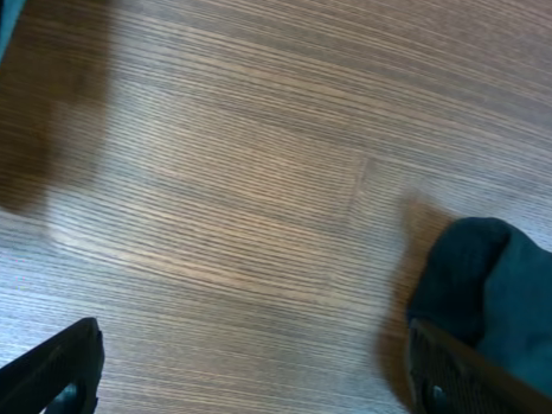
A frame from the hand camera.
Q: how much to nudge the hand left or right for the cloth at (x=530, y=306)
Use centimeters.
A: Roughly 16.8 centimeters right for the cloth at (x=530, y=306).
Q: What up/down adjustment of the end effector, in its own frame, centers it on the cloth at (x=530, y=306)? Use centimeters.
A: It's 8.9 centimeters down.
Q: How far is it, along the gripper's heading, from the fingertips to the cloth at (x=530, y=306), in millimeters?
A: Roughly 112 millimeters.
